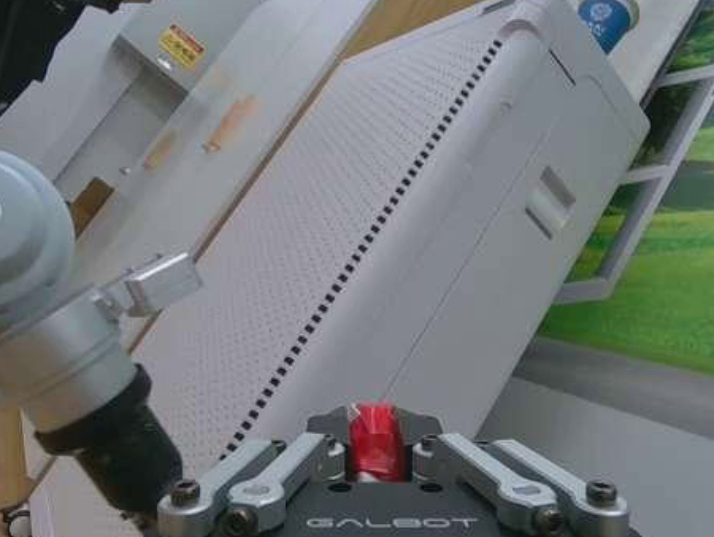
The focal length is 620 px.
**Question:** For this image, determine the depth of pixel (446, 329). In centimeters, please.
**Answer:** Estimated at 76.6 centimeters.

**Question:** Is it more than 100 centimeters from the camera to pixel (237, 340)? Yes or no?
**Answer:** no

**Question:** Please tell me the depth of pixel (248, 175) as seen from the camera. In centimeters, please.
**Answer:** I'd estimate 122.4 centimeters.

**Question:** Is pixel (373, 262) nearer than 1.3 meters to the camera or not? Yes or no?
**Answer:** yes

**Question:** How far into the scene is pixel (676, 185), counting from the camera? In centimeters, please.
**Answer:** I'd estimate 110.1 centimeters.

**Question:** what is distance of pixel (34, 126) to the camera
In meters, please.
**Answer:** Estimated at 2.927 meters.

